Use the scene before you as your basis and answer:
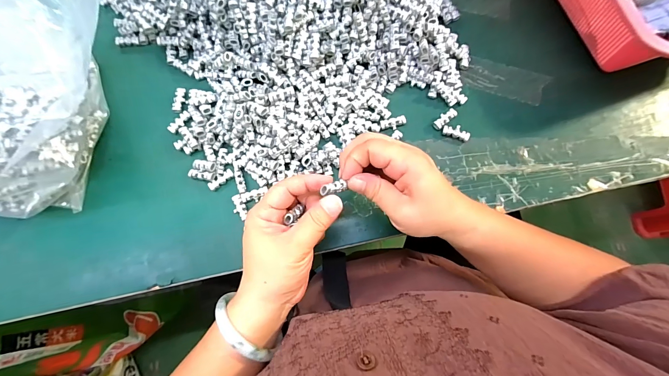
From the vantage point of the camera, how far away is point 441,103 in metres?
0.36

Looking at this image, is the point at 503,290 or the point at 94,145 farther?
the point at 94,145

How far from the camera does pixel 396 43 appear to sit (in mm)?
342

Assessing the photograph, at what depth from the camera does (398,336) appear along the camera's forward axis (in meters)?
0.21

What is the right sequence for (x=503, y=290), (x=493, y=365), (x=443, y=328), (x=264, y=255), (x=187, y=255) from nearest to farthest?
1. (x=493, y=365)
2. (x=443, y=328)
3. (x=264, y=255)
4. (x=503, y=290)
5. (x=187, y=255)

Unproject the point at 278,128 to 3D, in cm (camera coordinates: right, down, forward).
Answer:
(-5.9, -6.3, 31.9)

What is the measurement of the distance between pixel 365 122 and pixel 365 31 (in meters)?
0.10

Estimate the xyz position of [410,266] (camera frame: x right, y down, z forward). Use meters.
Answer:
(0.096, 0.099, 0.383)

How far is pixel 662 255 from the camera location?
99.5cm

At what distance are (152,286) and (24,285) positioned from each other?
0.14 metres

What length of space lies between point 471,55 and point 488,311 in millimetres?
307

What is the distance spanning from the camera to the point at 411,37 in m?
0.35

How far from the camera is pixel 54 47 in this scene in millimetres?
289

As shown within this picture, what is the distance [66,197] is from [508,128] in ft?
1.66

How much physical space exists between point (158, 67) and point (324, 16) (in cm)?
21.6

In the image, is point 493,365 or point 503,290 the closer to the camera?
point 493,365

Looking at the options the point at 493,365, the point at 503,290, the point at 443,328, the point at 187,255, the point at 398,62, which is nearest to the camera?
the point at 493,365

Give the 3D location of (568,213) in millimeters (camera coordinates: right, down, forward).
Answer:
(812, 89, 1045)

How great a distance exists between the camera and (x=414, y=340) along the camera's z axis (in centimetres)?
20.4

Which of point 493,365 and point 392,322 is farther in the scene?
point 392,322

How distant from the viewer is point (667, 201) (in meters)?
0.93

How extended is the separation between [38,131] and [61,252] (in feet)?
0.43

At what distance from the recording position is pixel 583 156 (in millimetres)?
343
